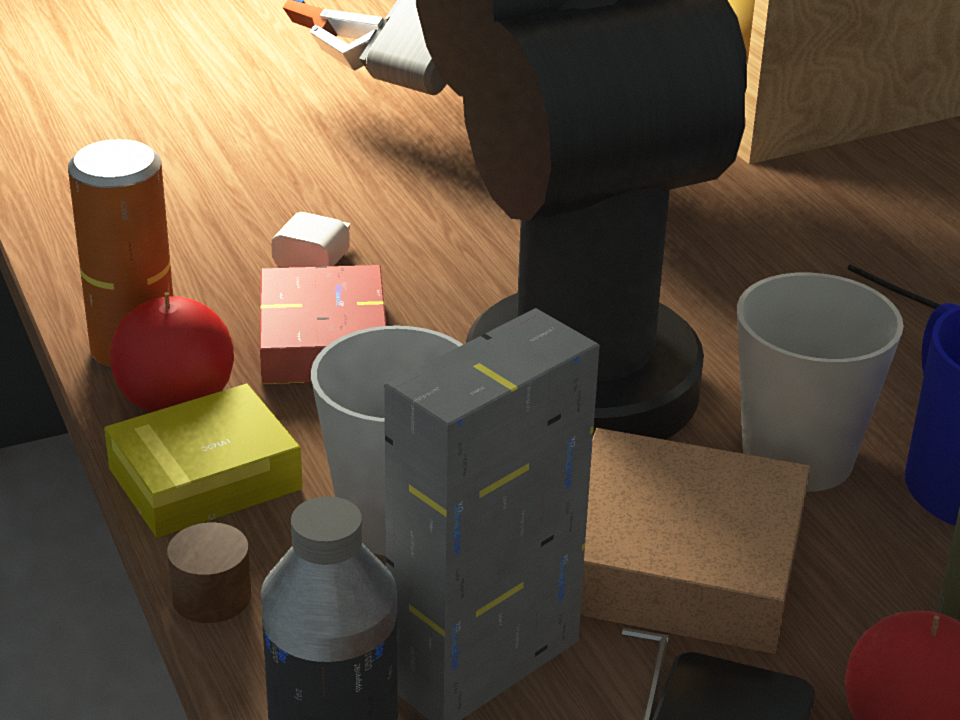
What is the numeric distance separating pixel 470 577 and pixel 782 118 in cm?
62.3

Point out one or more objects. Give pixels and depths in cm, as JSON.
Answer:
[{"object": "charger", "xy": [310, 242], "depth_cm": 116.5}, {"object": "cup", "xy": [806, 390], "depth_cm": 95.0}]

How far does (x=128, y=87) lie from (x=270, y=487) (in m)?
0.538

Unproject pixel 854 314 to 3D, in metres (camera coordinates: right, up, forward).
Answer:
(0.211, 0.026, 1.006)

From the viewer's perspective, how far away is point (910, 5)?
4.303ft

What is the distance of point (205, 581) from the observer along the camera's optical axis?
88.6cm

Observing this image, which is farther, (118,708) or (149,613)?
(118,708)

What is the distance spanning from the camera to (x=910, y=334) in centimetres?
113.6

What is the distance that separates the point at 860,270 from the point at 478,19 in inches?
14.69

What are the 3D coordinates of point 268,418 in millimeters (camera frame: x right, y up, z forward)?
(-118, -33, 995)

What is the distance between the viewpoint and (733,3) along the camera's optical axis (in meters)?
1.412

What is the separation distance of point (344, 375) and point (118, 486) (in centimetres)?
14.9

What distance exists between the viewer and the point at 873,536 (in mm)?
969

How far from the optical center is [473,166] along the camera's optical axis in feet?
4.296

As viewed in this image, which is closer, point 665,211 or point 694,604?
point 694,604

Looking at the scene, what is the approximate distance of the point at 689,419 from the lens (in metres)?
1.046

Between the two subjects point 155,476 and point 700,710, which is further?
point 155,476

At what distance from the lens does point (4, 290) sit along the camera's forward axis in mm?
1923
